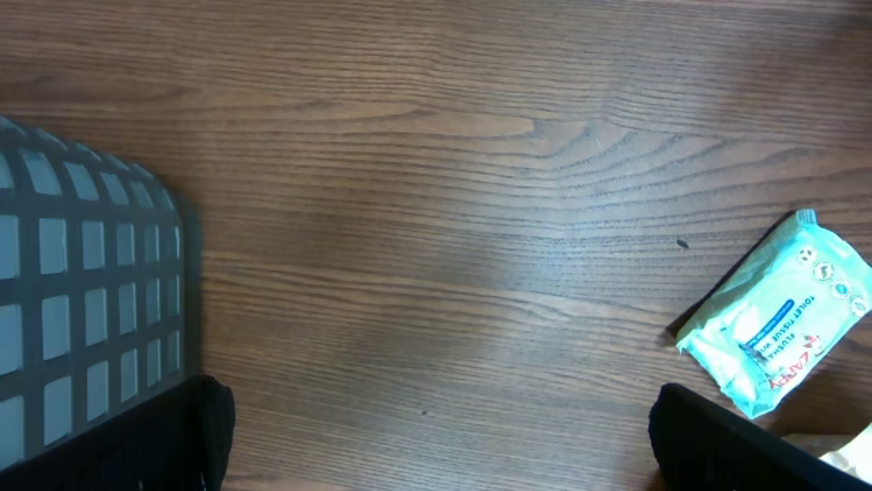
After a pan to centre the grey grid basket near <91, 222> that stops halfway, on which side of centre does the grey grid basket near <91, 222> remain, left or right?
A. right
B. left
B. left
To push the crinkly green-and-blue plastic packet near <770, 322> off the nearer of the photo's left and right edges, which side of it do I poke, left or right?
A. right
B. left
B. left
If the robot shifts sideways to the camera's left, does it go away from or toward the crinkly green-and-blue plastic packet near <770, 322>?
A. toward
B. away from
B. away from
